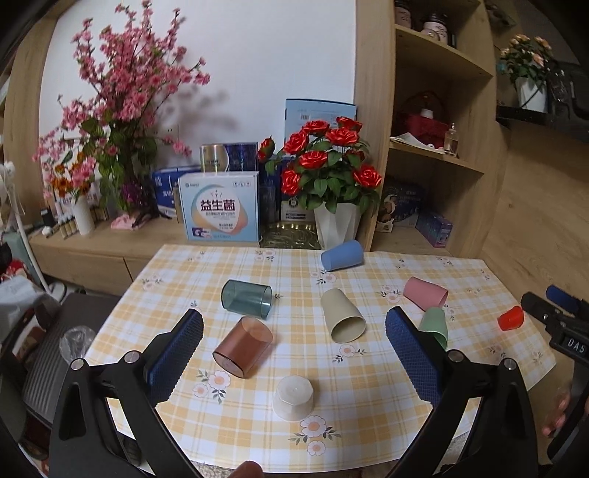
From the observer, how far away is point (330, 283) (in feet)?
1.878

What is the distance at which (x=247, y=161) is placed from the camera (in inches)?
29.97

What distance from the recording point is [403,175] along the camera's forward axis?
92.0cm

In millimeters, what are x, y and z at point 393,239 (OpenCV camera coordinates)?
(410, -19, 861)

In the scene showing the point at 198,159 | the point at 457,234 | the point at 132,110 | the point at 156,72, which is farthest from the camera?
the point at 198,159

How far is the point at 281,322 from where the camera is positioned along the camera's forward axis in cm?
45.5

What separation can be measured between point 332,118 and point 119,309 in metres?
0.928

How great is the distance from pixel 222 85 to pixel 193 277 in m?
0.790

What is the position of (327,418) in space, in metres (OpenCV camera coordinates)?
(0.053, 0.270, 0.273)

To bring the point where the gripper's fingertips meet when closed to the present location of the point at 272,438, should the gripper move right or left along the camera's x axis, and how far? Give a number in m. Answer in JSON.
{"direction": "left", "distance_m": 0.030}

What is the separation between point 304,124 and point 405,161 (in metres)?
0.486

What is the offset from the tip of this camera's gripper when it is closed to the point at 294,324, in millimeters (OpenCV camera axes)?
(4, 131, 320)

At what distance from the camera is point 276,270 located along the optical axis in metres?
0.611

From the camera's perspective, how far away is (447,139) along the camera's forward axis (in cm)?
59.9

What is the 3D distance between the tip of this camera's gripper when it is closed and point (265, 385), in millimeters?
282

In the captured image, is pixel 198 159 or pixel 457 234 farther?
pixel 198 159

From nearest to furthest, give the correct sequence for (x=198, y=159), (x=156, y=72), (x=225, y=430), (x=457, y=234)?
(x=225, y=430) < (x=156, y=72) < (x=457, y=234) < (x=198, y=159)

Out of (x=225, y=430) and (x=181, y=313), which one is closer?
(x=225, y=430)

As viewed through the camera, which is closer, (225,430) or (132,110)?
(225,430)

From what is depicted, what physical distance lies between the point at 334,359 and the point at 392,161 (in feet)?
2.830

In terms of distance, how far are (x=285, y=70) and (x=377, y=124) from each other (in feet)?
1.588

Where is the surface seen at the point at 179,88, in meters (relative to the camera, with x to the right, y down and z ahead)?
(-0.513, -0.705, 0.748)

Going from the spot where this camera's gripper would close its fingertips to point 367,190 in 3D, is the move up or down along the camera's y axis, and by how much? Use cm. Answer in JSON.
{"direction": "up", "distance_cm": 18.5}

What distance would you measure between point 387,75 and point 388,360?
0.693 meters

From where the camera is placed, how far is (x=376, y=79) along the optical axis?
1.719ft

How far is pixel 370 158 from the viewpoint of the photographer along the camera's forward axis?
0.642 m

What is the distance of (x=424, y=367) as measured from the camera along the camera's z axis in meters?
0.068
